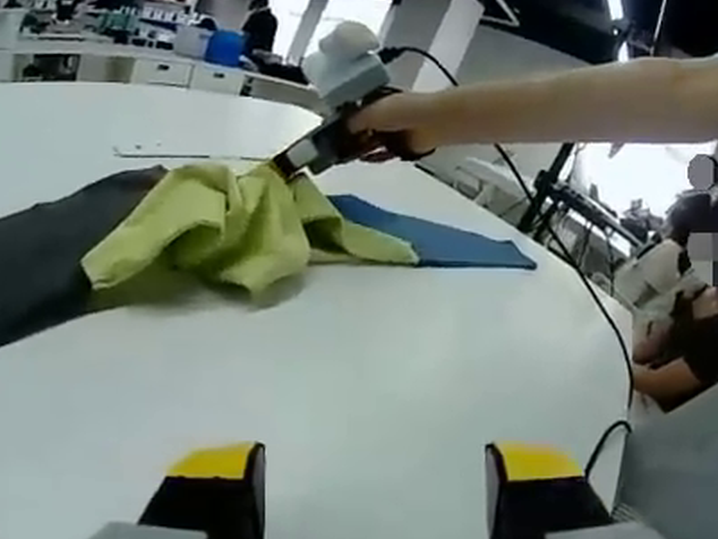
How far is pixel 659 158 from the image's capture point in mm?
3400

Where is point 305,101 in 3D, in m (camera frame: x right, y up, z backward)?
(-0.433, 1.344, -2.787)

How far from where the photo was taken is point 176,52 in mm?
2283

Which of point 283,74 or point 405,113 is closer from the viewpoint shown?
point 405,113

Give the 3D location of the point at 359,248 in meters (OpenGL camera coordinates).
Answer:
(0.000, 0.020, -0.349)

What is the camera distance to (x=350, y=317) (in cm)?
27.1

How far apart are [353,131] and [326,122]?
2.5 cm

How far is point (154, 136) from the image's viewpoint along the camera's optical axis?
0.46 metres

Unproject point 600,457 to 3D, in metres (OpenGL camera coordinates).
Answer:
(0.189, -0.145, -0.223)

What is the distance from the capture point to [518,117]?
0.28m

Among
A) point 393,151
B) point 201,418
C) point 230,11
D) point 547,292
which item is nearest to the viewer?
point 201,418

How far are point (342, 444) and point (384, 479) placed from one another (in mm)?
27

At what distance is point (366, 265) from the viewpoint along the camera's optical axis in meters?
0.35

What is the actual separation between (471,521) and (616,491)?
6.61 inches

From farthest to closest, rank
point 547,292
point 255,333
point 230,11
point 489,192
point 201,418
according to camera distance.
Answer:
point 230,11 → point 489,192 → point 547,292 → point 255,333 → point 201,418

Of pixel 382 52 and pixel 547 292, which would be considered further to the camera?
pixel 547 292

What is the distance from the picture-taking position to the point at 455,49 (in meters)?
4.06

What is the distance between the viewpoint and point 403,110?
11.92 inches

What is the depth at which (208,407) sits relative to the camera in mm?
162

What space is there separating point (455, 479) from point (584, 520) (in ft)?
0.42

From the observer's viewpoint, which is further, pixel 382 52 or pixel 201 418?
pixel 382 52

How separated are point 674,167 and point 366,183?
4.84 m

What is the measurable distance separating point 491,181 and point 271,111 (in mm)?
1678
